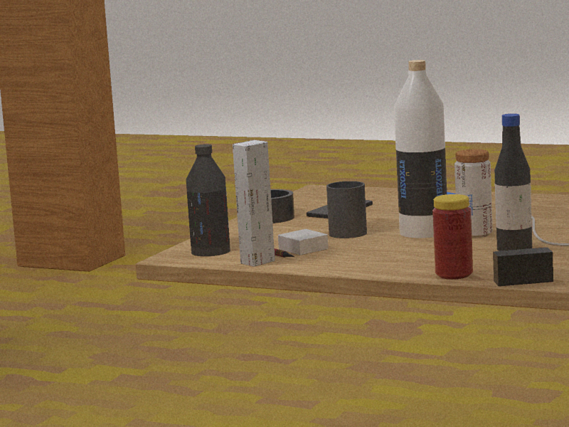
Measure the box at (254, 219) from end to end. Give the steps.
Actual size ≈ 21.2 cm
Endpoints: (249, 141), (257, 264)
Size in the image = √((257 − 249)² + (264 − 141)²) = 123 px
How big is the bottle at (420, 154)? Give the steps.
Actual size ≈ 31.4 cm
Endpoints: (416, 60), (424, 237)
Size in the image = √((424 − 416)² + (237 − 60)²) = 177 px
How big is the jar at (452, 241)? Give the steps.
Actual size ≈ 13.5 cm
Endpoints: (451, 194), (454, 279)
Size in the image = √((454 − 451)² + (279 − 194)²) = 85 px
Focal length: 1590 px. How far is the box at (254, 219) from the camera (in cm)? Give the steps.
Distance from the camera = focal length × actual size / size in the image = 1590 × 21.2 / 123 = 274.0 cm
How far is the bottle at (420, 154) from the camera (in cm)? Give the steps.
Distance from the camera = focal length × actual size / size in the image = 1590 × 31.4 / 177 = 282.1 cm
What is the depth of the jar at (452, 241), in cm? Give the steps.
Distance from the camera = focal length × actual size / size in the image = 1590 × 13.5 / 85 = 252.5 cm
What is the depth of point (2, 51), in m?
5.563
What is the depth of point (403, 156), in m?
2.819
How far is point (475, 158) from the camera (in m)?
2.777
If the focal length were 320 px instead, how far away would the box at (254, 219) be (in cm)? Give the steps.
Distance from the camera = focal length × actual size / size in the image = 320 × 21.2 / 123 = 55.2 cm
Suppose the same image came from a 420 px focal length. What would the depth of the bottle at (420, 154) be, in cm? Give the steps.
Distance from the camera = focal length × actual size / size in the image = 420 × 31.4 / 177 = 74.5 cm
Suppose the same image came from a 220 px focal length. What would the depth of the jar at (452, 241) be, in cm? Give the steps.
Distance from the camera = focal length × actual size / size in the image = 220 × 13.5 / 85 = 34.9 cm
